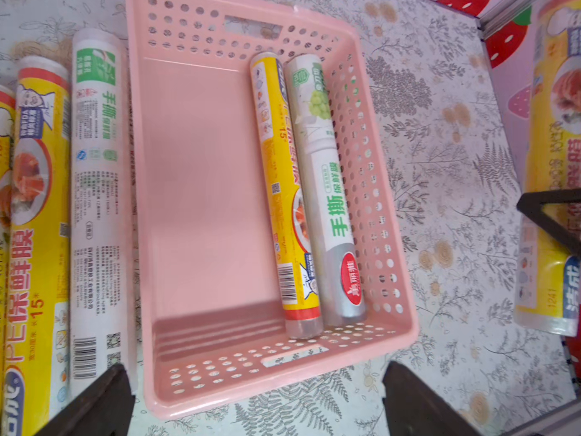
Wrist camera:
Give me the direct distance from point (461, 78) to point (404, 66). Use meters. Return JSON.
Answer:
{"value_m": 0.139}
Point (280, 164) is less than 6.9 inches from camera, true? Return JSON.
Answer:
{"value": false}
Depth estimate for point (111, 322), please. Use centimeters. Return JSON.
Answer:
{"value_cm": 20.8}
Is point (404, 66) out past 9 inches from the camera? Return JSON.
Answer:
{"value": true}
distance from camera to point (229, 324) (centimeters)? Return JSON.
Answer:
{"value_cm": 29.1}
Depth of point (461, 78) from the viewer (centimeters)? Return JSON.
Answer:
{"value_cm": 56.0}
